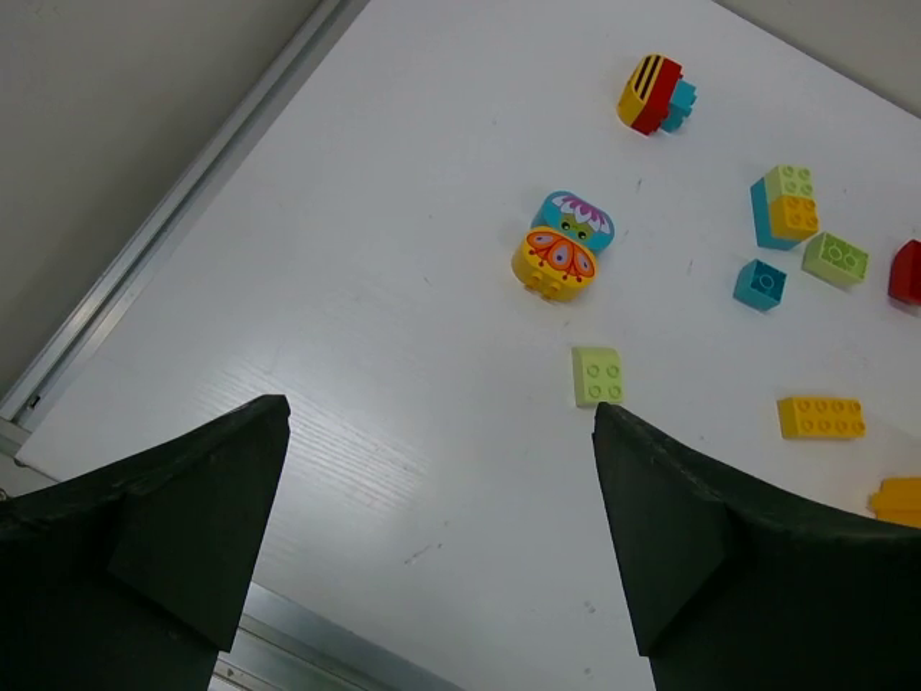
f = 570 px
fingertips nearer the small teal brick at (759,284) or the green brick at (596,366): green brick
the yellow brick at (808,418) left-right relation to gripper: right
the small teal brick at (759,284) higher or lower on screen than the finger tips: higher
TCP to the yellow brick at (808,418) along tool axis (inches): 7
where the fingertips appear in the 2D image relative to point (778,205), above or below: below
